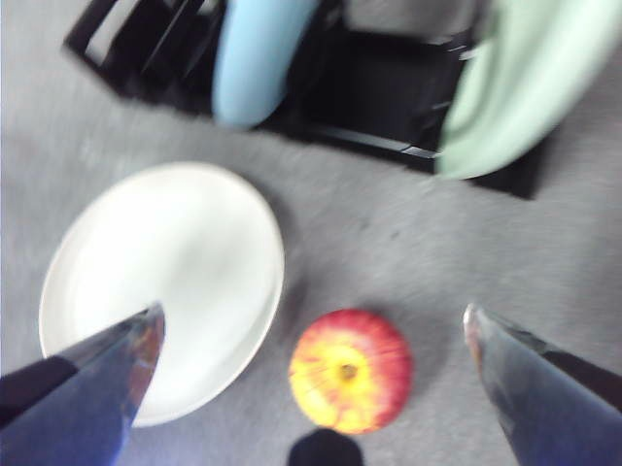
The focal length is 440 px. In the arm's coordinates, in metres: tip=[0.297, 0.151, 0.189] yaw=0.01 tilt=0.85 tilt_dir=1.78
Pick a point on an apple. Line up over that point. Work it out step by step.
Apple: pixel (351, 371)
Where the gripper would land: (364, 373)
Offset right in the picture ≈ -0.007 m
Offset up in the picture ≈ 0.002 m
Picture right, in the arm's axes = (cos(yaw), sin(yaw)) = (cos(0.01), sin(0.01)) = (1.000, 0.010)
Picture up, in the arm's axes = (-sin(yaw), cos(yaw)) = (-0.010, 1.000)
Move = offset right × picture right + offset up × picture up = -0.007 × (1.000, 0.010) + 0.002 × (-0.010, 1.000) = (-0.007, 0.002) m
Target = tip + move = (0.297, 0.151) + (-0.007, 0.002) = (0.290, 0.153) m
Distance to move = √((-0.007)² + 0.002²) = 0.007 m
Lined up before moving (within 0.02 m)? 0.007 < 0.02, so yes
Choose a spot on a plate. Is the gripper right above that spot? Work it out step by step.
Plate: pixel (164, 281)
Where the gripper would land: (364, 373)
Offset right in the picture ≈ -0.164 m
Offset up in the picture ≈ 0.084 m
Picture right, in the arm's axes = (cos(yaw), sin(yaw)) = (cos(0.01), sin(0.01)) = (1.000, 0.010)
Picture up, in the arm's axes = (-sin(yaw), cos(yaw)) = (-0.010, 1.000)
Move = offset right × picture right + offset up × picture up = -0.164 × (1.000, 0.010) + 0.084 × (-0.010, 1.000) = (-0.165, 0.082) m
Target = tip + move = (0.297, 0.151) + (-0.165, 0.082) = (0.132, 0.233) m
Distance to move = √((-0.165)² + 0.082²) = 0.184 m
Lined up (within 0.02 m)? 0.184 ≥ 0.02, so no
